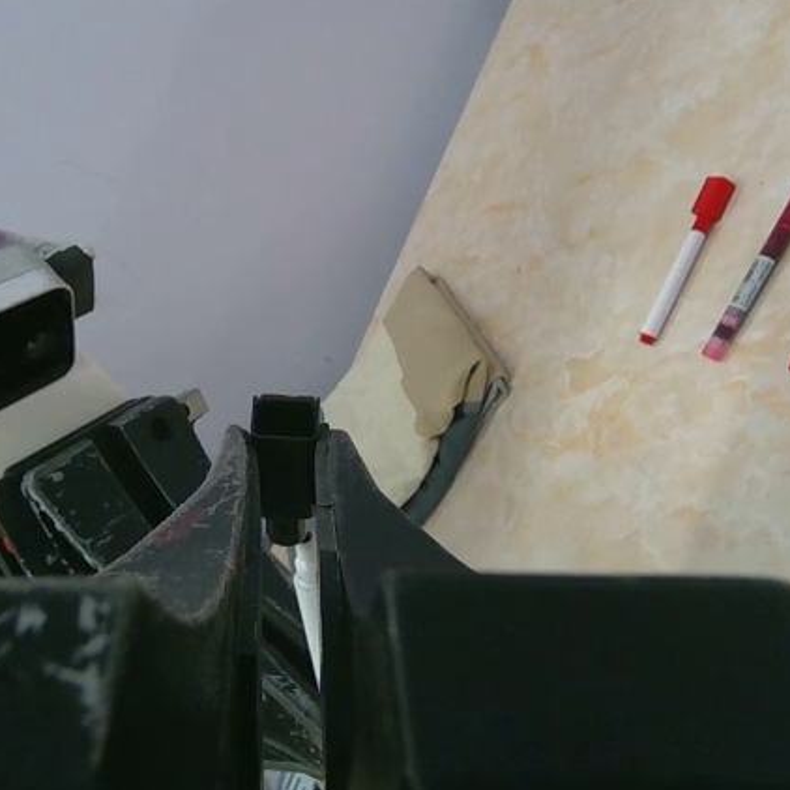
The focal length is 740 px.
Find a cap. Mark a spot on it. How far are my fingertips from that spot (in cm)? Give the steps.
Where the fingertips would meet: at (301, 457), depth ≈ 14.9 cm
Cap: at (717, 191), depth ≈ 41.8 cm
Forward = object depth − fingertip depth = 41.8 − 14.9 = 26.9 cm
Right of the fingertips ≈ 23.3 cm
Down from the fingertips ≈ -11.6 cm
Straight-line distance = √(forward² + right² + down²) = √(26.9² + 23.3² + (-11.6)²) = 37.4 cm
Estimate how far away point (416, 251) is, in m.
0.741
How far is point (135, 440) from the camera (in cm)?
21.8
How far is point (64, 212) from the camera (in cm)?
69.6
